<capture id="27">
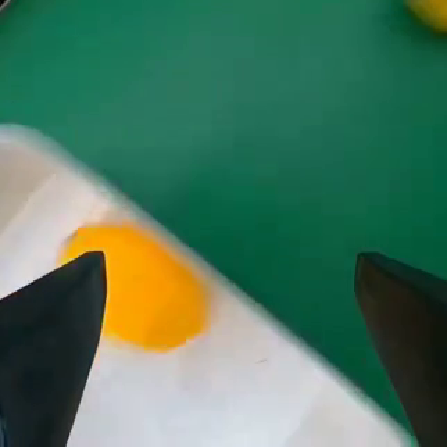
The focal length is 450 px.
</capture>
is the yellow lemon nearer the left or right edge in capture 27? Left.
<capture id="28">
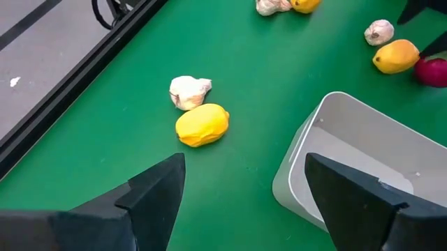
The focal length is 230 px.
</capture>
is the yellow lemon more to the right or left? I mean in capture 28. Right.
